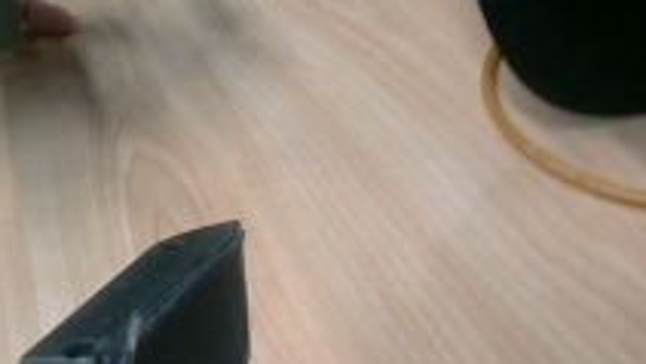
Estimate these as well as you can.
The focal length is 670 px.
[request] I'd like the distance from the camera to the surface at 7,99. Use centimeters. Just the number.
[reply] 33.5
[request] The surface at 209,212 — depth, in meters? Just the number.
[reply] 0.256
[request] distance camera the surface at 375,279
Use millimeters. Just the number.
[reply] 218
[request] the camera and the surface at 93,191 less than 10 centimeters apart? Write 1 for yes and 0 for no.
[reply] 0
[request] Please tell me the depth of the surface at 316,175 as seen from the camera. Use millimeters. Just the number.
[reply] 261
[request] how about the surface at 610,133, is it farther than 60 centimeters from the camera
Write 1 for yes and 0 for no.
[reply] 0
